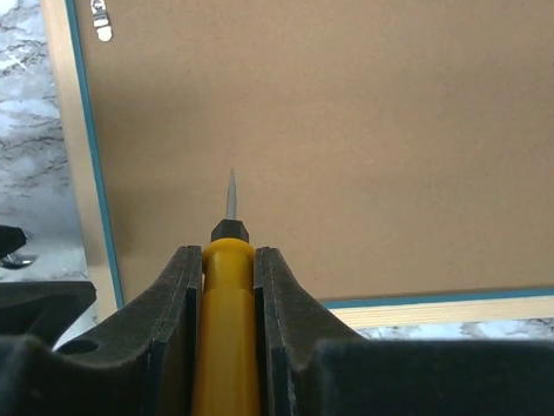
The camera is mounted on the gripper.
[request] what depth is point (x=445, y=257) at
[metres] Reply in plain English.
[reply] The z-distance from the camera to point (x=445, y=257) is 0.294 metres.
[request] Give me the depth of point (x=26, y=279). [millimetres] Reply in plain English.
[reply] Point (x=26, y=279) lies at roughly 306 millimetres from the camera.
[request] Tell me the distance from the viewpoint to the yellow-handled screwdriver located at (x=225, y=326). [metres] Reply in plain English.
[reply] In camera coordinates, the yellow-handled screwdriver located at (x=225, y=326) has a depth of 0.107 metres.
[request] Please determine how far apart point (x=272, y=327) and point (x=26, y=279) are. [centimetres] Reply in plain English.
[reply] Taking depth into account, point (x=272, y=327) and point (x=26, y=279) are 28.2 centimetres apart.
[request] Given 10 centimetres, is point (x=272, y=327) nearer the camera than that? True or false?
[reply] true
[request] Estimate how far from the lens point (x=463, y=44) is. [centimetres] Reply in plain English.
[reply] Along the camera's viewing axis, point (x=463, y=44) is 26.0 centimetres out.
